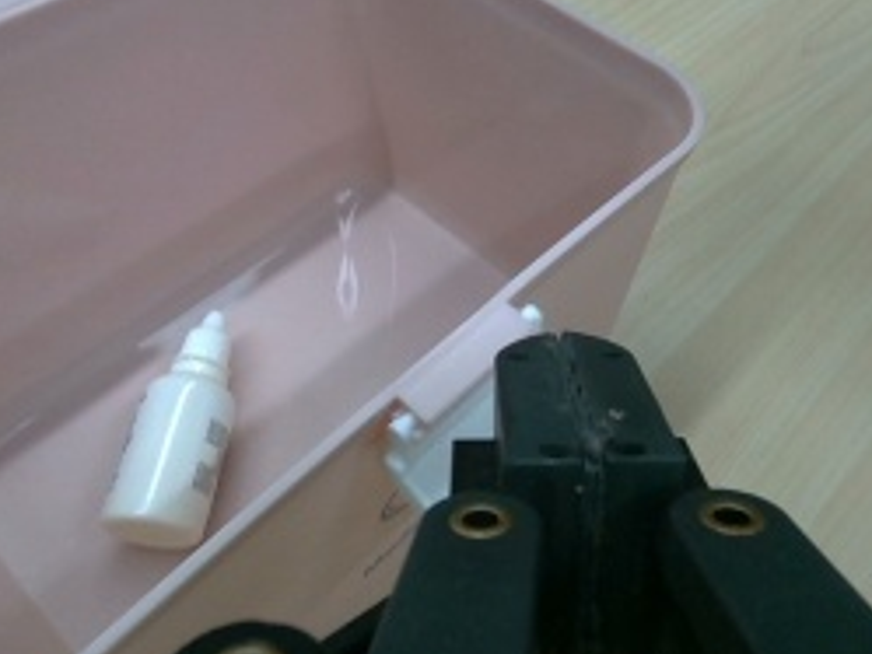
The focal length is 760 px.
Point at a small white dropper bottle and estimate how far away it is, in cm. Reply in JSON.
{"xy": [169, 442], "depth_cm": 23.9}
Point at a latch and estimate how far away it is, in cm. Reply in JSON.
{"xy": [428, 445], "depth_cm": 14.2}
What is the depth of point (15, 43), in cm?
21.0
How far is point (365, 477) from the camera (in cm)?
15.9
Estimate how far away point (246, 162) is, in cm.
29.9
